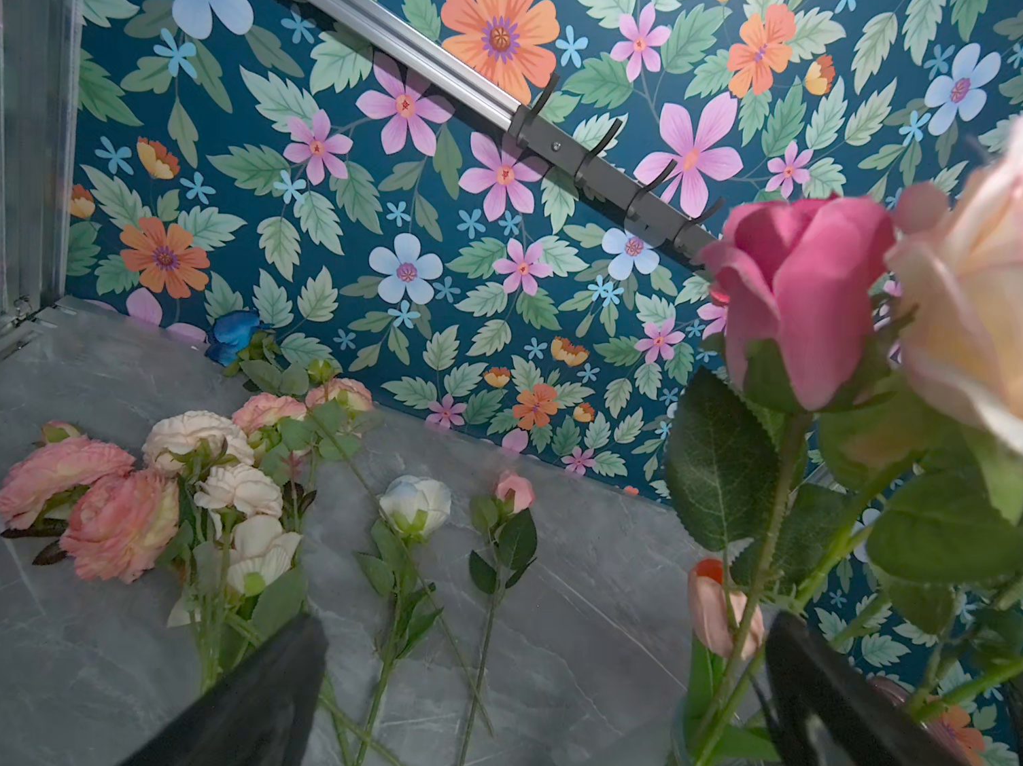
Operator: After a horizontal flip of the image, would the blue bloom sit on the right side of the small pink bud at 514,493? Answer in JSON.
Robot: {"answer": "yes"}
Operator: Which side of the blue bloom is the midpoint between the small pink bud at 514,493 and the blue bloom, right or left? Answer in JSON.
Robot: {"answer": "right"}
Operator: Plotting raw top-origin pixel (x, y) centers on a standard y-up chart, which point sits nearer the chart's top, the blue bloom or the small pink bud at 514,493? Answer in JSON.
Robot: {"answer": "the small pink bud"}
